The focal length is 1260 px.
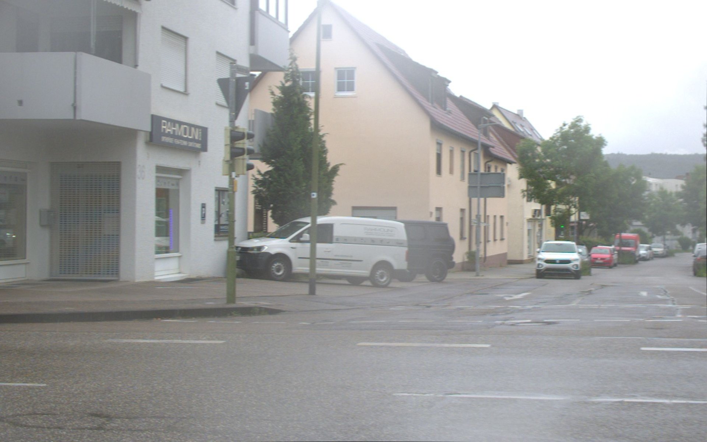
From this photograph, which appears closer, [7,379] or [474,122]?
[7,379]

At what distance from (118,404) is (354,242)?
23719 millimetres

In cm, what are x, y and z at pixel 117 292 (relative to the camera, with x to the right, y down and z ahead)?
(-430, 138, 2318)

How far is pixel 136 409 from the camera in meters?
9.53

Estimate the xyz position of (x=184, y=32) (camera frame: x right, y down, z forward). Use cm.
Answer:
(-384, -422, 2910)

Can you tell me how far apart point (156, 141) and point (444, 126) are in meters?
26.5

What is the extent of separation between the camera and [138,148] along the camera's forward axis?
2671cm

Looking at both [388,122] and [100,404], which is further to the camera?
[388,122]

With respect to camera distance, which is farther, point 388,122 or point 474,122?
point 474,122

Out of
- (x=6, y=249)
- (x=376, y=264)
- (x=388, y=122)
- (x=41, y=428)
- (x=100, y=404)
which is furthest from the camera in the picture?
(x=388, y=122)

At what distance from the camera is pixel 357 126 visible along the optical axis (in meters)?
52.6

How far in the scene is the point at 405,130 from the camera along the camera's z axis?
52137mm

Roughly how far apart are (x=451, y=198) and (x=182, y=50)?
2667 centimetres

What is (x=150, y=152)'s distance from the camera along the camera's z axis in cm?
2677

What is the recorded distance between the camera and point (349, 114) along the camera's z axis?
52707mm

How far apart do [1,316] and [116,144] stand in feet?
29.4

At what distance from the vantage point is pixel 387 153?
52317 millimetres

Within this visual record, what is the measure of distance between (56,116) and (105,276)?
195 inches

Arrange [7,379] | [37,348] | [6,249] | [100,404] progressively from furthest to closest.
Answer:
1. [6,249]
2. [37,348]
3. [7,379]
4. [100,404]

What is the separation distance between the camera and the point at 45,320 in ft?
60.6

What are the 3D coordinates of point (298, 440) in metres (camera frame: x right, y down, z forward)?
(-0.34, 1.45, 8.23)

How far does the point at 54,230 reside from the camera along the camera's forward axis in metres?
26.9

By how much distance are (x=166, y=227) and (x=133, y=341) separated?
44.9ft
